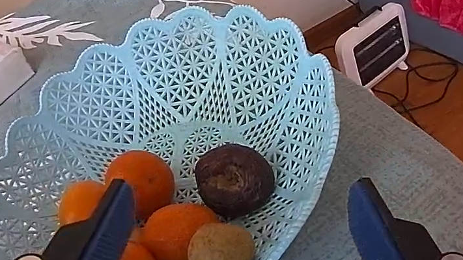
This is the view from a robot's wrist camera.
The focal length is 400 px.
Is the dark round fruit at (234,181) wider than what fits between fingers that open to 1 inch? Reply YES or NO.
YES.

The light blue lattice basket at (210,30) won't move. To reach it, does the brownish fruit at (221,249) go up or down in the image?
up

If the brownish fruit at (221,249) were pushed to the light blue lattice basket at (210,30), would it move closer to the viewer or farther from the viewer?
farther

To reach the small heater, which way would the dark round fruit at (234,181) need to slide across the image, right or left?
right

Is the brownish fruit at (221,249) located up or down from the dark round fruit at (234,181), as seen in the picture?
down

quick depth q: does the brownish fruit at (221,249) need to go farther from the cam or closer to the cam to get to the small heater?
farther

Relative to the light blue lattice basket at (210,30), which way is the small heater in the photo: right or left?
right

